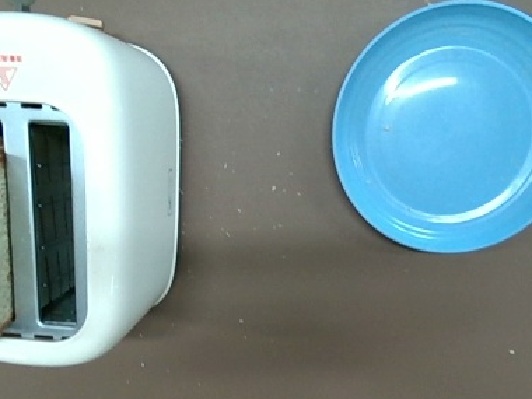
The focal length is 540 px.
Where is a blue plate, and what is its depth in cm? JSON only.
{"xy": [458, 128], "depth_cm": 45.4}
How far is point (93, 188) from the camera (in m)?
0.327
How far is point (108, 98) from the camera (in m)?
0.320
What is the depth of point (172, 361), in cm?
53.4
